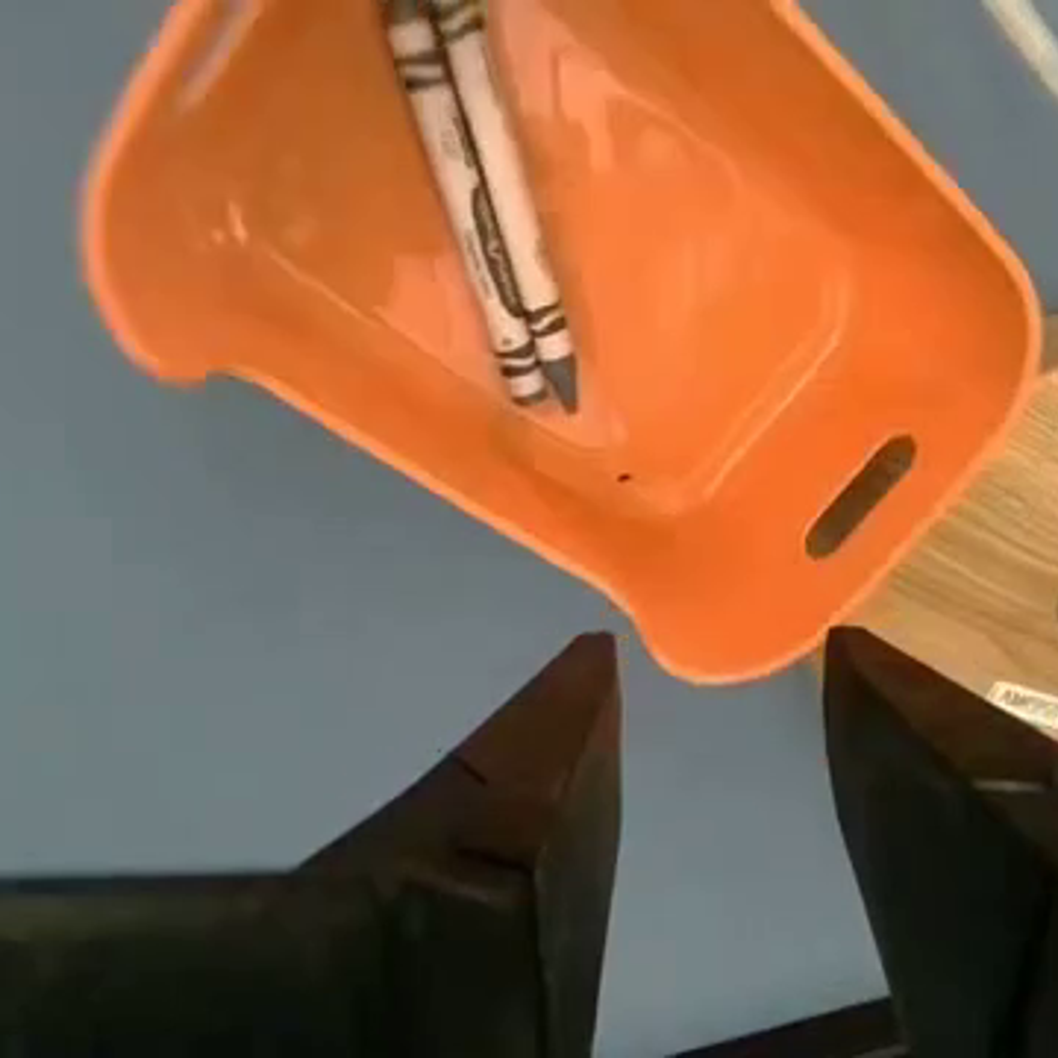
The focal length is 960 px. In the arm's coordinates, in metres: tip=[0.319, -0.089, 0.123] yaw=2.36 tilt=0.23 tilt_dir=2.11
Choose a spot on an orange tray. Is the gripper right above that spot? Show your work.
Orange tray: at (568, 324)
Where the gripper would land: (557, 398)
Offset right in the image ≈ 0.003 m
Offset up in the image ≈ 0.016 m
Image right, in the arm's axes = (cos(yaw), sin(yaw)) = (cos(2.36), sin(2.36)) = (-0.710, 0.704)
Image up, in the arm's axes = (-sin(yaw), cos(yaw)) = (-0.704, -0.710)
Move = offset right × image right + offset up × image up = 0.003 × (-0.710, 0.704) + 0.016 × (-0.704, -0.710) = (-0.013, -0.009) m
Target = tip + move = (0.319, -0.089) + (-0.013, -0.009) = (0.306, -0.098) m
Length of the move = √((-0.013)² + (-0.009)²) = 0.016 m
Lined up (within 0.02 m)? 0.016 < 0.02, so yes
